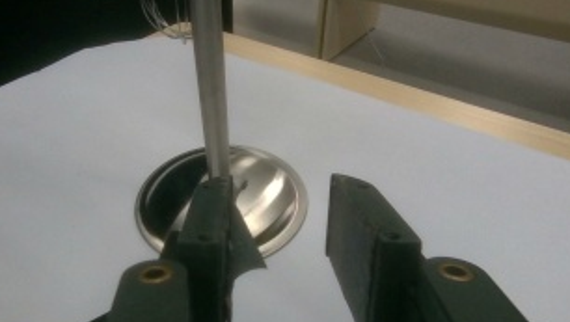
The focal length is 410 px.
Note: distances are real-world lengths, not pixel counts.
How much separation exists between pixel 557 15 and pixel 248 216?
148.3 centimetres

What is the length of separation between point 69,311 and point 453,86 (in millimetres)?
1852

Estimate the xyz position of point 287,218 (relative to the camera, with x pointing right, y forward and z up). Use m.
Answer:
(0.002, 0.330, -0.047)

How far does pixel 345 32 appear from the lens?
1.99 m

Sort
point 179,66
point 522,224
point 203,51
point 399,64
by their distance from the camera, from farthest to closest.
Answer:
point 399,64, point 179,66, point 522,224, point 203,51

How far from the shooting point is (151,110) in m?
0.45

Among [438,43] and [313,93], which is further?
[438,43]

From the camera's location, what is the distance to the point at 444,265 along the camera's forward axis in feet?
0.24

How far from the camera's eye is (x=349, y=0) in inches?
75.45

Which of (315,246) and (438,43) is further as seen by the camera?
(438,43)

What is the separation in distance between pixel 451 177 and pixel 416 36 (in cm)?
204.9

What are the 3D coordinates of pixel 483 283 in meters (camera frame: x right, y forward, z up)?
(0.032, 0.069, -0.020)

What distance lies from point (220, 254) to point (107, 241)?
0.27 meters

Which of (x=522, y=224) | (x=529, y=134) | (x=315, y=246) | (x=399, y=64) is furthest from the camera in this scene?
(x=399, y=64)

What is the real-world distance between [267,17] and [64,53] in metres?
1.81

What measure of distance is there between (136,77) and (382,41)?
6.137ft

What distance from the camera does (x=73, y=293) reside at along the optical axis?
270 mm

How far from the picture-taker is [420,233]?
333 mm

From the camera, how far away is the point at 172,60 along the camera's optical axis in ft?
1.77

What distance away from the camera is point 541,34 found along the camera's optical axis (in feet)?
4.78

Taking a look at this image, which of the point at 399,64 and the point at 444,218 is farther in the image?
the point at 399,64

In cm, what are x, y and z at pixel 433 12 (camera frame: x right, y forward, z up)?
(54.9, 160.2, 55.7)

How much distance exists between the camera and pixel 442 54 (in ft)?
6.81
